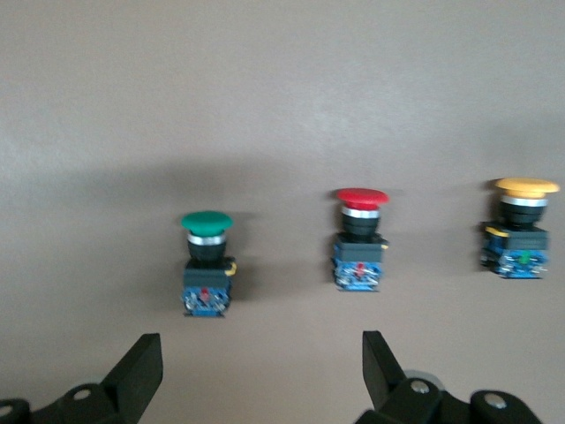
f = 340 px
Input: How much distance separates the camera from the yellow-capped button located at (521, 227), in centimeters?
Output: 26.5 cm
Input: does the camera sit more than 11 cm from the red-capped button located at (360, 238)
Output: Yes
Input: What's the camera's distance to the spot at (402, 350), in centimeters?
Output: 30.7 cm
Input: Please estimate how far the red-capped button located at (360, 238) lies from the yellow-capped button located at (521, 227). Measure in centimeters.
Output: 12.8 cm
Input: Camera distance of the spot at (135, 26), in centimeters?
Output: 24.7 cm
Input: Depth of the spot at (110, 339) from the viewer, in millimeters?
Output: 294 mm
